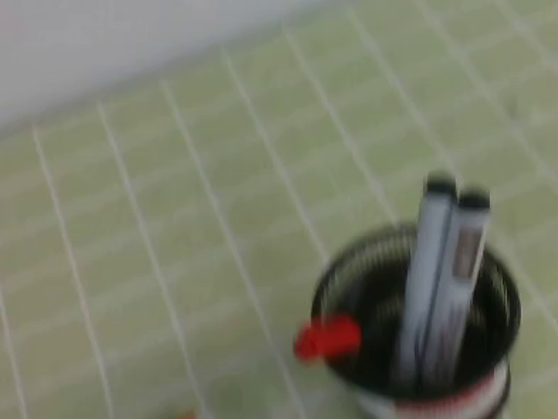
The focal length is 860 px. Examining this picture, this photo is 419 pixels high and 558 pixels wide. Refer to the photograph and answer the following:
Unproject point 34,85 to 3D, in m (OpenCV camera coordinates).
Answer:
(-0.169, -0.086, 0.610)

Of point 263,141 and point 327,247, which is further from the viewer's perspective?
point 263,141

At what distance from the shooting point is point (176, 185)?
1.843 ft

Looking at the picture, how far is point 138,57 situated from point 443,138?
0.751 ft

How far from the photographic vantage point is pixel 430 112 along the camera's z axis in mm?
547

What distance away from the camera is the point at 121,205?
1.845ft

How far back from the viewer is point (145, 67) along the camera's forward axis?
627mm

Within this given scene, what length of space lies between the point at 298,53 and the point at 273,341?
21.9 centimetres

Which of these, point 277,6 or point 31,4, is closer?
point 31,4

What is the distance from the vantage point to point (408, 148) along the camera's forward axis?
0.535m

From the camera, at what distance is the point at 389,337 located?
1.316 feet

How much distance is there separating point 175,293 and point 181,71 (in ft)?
0.589

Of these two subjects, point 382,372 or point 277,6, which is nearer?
point 382,372

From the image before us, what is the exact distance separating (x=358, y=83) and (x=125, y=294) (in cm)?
20.5

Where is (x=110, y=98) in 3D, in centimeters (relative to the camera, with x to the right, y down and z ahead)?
(-11.9, -7.9, 61.7)

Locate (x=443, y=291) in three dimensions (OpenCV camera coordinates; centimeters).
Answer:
(7.2, 3.6, 37.5)

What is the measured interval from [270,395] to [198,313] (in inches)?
2.74

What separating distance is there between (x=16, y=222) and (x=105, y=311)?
10.1cm

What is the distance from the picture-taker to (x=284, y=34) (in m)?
0.616

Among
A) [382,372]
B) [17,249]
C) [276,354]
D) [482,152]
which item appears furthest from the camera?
[17,249]

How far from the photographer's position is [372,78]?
1.883 ft

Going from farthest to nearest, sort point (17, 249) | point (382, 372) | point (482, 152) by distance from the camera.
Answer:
point (17, 249) → point (482, 152) → point (382, 372)

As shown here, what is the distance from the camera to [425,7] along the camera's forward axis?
59.9 cm
